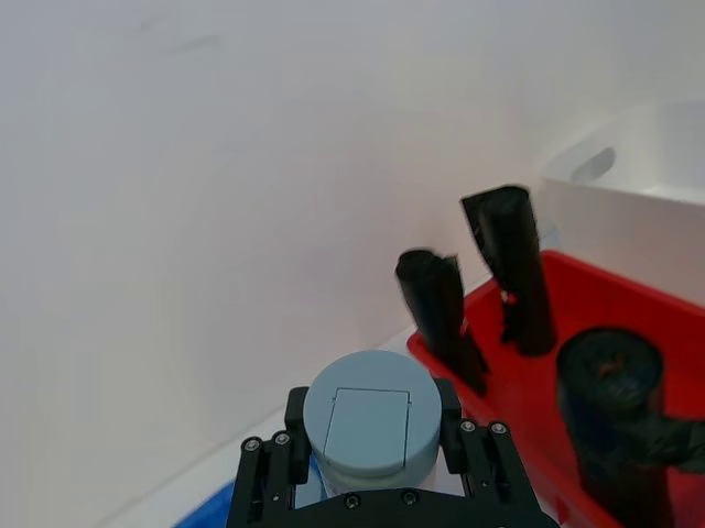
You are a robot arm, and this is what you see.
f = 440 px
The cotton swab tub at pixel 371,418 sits 16.6 cm from the camera.
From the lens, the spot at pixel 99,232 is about 34.6 cm away.
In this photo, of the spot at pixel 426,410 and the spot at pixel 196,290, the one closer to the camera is the spot at pixel 426,410.
